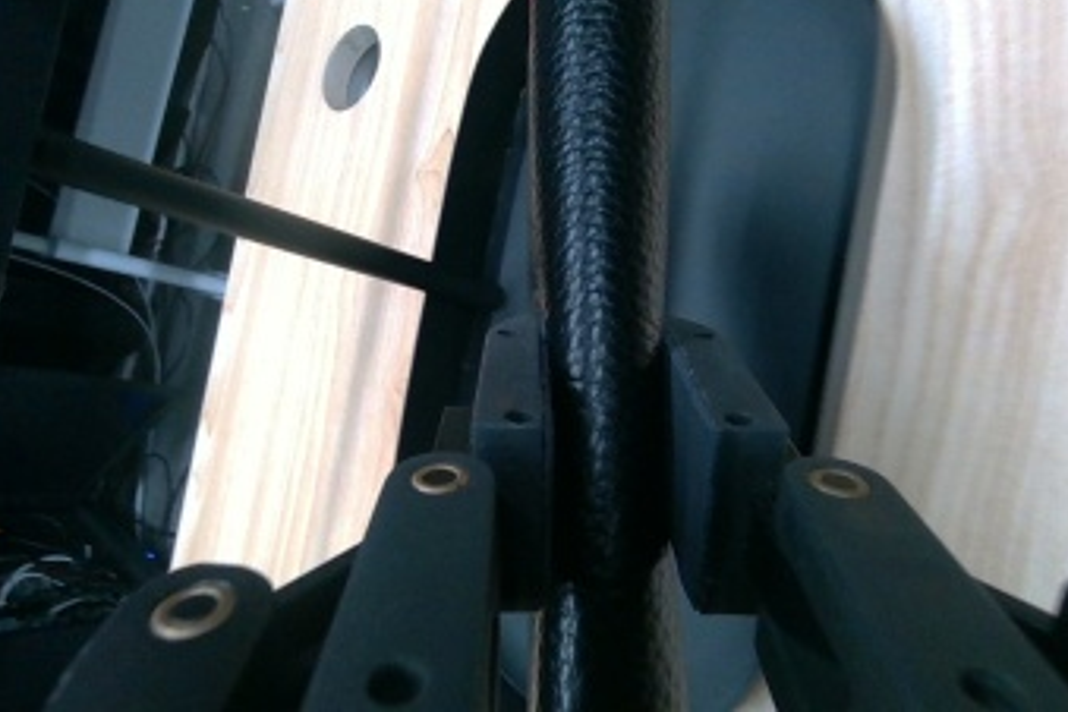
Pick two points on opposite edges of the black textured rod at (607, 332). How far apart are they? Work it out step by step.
Real size ≈ 1.6 cm
Endpoints: (547, 332), (660, 332)
Size in pixels = 660 - 547 = 113 px
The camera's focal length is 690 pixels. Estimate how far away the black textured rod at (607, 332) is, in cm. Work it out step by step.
Depth = focal length · real size / size in pixels = 690 · 1.6 / 113 = 9.8 cm
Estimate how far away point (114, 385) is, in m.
1.382
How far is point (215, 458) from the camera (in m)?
0.406
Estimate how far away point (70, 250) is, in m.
1.357
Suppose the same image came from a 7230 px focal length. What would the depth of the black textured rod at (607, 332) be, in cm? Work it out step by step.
Depth = focal length · real size / size in pixels = 7230 · 1.6 / 113 = 102.4 cm
